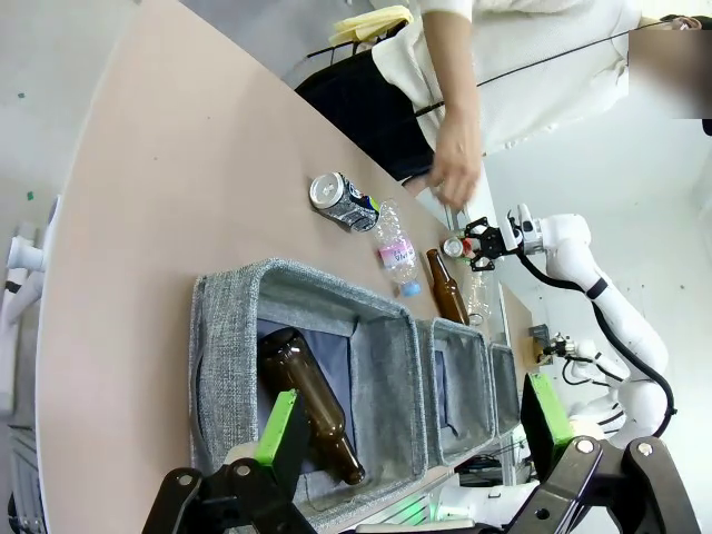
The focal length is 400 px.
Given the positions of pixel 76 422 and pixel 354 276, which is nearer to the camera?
pixel 76 422

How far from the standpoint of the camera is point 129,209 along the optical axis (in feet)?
0.940

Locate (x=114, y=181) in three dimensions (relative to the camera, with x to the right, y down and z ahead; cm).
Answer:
(-20.3, -8.6, 27.5)

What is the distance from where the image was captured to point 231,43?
0.430 meters

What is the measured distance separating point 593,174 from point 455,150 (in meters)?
3.218

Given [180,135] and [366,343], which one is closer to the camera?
[180,135]

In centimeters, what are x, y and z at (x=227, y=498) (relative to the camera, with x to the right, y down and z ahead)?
(-3.4, 5.3, 8.7)

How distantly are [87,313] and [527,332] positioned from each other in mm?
2709

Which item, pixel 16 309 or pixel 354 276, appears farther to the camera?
pixel 16 309

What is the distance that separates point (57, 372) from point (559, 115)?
2.946ft

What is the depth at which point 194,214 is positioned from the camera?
0.348 meters

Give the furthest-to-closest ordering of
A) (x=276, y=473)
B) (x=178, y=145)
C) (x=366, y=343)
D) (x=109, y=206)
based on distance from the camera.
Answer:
(x=366, y=343) > (x=178, y=145) > (x=109, y=206) > (x=276, y=473)

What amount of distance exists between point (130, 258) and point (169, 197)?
74mm

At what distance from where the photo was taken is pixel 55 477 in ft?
0.609

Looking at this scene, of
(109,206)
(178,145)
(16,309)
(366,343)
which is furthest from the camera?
(16,309)

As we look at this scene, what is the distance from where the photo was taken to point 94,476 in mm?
212

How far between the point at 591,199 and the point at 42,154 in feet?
12.614

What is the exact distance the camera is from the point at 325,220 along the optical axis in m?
0.547

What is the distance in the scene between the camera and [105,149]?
0.885 feet

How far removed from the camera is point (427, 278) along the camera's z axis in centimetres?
83.3

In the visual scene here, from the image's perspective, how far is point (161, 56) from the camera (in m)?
0.330

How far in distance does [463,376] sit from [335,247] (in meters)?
0.408

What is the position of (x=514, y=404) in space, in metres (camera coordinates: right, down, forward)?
(0.428, 0.331, 1.057)
